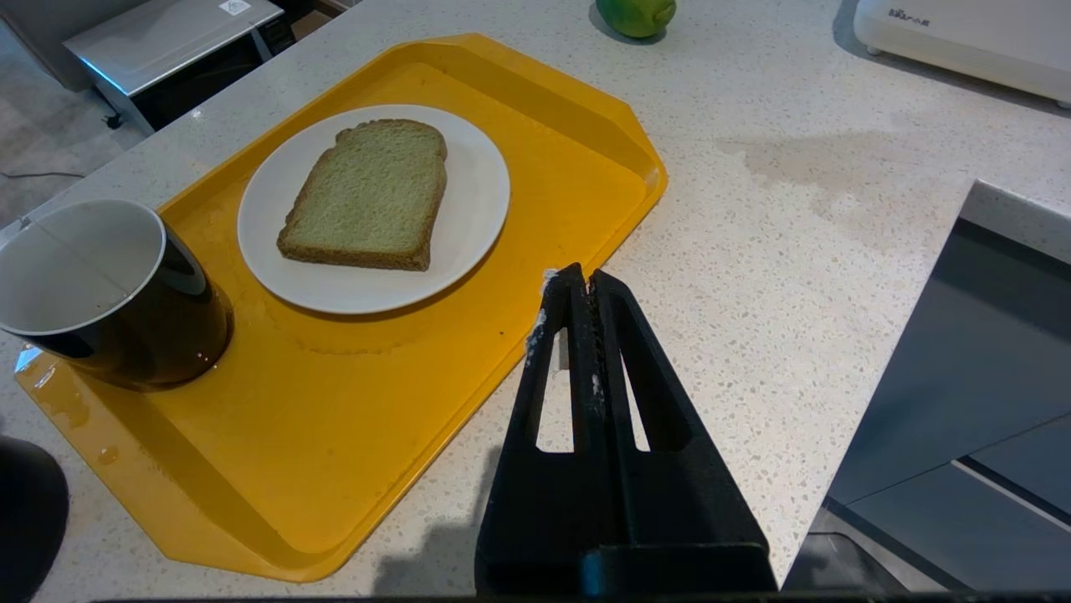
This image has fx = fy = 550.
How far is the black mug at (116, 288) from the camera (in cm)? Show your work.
Real size ~ 9.5 cm
Edges: (77, 367), (156, 212)
Size in the image = sqrt((156 - 77)**2 + (367 - 212)**2) = 174 px
Depth = focal length * real size / size in the image = 550 * 9.5 / 174 = 30.0 cm
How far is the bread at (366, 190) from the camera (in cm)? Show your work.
Real size ~ 10.2 cm
Edges: (303, 185), (441, 198)
Size in the image = sqrt((441 - 303)**2 + (198 - 185)**2) = 139 px
Depth = focal length * real size / size in the image = 550 * 10.2 / 139 = 40.4 cm
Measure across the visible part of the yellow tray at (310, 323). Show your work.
Real size ~ 43.0 cm
Edges: (130, 514), (552, 69)
Size in the image = sqrt((552 - 130)**2 + (514 - 69)**2) = 613 px
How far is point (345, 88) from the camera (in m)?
0.485
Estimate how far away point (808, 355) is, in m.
0.360
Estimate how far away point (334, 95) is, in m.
0.479
